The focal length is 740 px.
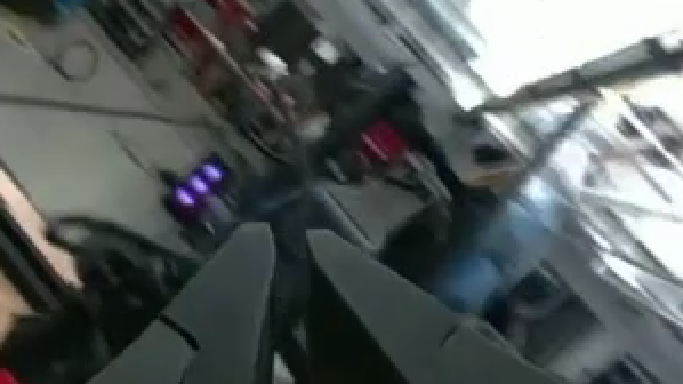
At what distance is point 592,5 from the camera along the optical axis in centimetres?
264.7

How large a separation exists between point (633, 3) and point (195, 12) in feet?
5.59

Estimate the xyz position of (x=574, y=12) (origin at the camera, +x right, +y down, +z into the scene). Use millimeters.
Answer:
(810, -640, 2732)

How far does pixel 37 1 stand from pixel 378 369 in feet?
9.56

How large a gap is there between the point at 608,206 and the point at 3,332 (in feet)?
10.17

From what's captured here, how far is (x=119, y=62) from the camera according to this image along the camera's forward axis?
10.560ft

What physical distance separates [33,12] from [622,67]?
203.8 centimetres

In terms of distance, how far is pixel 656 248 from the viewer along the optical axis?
10.710 ft

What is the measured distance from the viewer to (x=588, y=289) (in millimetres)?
3593

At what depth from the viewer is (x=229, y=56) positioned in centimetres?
322.3

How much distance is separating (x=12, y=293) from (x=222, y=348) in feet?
2.15

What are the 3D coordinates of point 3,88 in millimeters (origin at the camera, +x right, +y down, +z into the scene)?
(-1107, -336, 2269)

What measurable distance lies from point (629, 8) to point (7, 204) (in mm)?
2328

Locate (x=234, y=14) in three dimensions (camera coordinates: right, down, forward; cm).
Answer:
(-47.9, -78.4, 320.3)

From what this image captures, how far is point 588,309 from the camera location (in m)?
3.58

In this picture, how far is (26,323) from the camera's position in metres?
0.60

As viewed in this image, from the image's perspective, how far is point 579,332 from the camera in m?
3.56

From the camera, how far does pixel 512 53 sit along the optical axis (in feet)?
9.64
